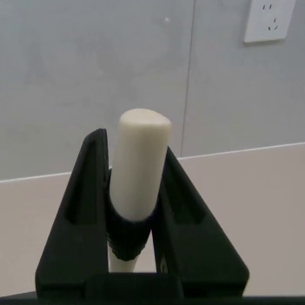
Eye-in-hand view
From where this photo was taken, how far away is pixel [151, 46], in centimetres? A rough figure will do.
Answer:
51 cm
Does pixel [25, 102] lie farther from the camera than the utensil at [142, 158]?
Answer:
Yes
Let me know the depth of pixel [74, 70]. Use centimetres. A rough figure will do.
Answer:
49 cm
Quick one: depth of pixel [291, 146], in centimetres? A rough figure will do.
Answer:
72 cm
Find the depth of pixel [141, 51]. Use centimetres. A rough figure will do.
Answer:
51 cm
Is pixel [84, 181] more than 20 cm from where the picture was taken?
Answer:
No
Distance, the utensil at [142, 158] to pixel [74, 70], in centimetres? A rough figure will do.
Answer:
46 cm
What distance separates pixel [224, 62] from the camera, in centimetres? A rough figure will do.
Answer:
56 cm
